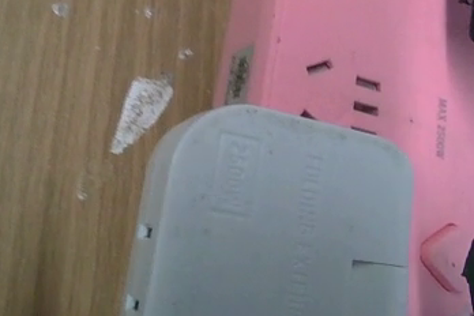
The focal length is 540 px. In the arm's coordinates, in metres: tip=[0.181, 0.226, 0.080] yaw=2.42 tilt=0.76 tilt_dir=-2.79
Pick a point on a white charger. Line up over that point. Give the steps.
White charger: pixel (264, 290)
Going straight down, the gripper lands at: (217, 272)
Error right in the picture ≈ 0.008 m
Error up in the picture ≈ -0.004 m
Picture right, in the arm's axes = (cos(yaw), sin(yaw)) = (cos(2.42), sin(2.42)) = (-0.751, 0.661)
Picture up, in the arm's axes = (-sin(yaw), cos(yaw)) = (-0.661, -0.751)
Move = error right × picture right + error up × picture up = 0.008 × (-0.751, 0.661) + (-0.004) × (-0.661, -0.751) = (-0.003, 0.008) m
New position = tip + move = (0.181, 0.226) + (-0.003, 0.008) = (0.178, 0.234) m
Length of the move = √((-0.003)² + 0.008²) = 0.009 m
Lined up before moving (within 0.02 m)? 0.009 < 0.02, so yes
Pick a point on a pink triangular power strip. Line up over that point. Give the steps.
Pink triangular power strip: pixel (346, 36)
Going straight down, the gripper lands at: (217, 272)
Error right in the picture ≈ 0.039 m
Error up in the picture ≈ 0.051 m
Picture right, in the arm's axes = (cos(yaw), sin(yaw)) = (cos(2.42), sin(2.42)) = (-0.751, 0.661)
Picture up, in the arm's axes = (-sin(yaw), cos(yaw)) = (-0.661, -0.751)
Move = error right × picture right + error up × picture up = 0.039 × (-0.751, 0.661) + 0.051 × (-0.661, -0.751) = (-0.063, -0.013) m
New position = tip + move = (0.181, 0.226) + (-0.063, -0.013) = (0.118, 0.213) m
Length of the move = √((-0.063)² + (-0.013)²) = 0.064 m
Lined up before moving (within 0.02 m)? 0.064 ≥ 0.02, so no
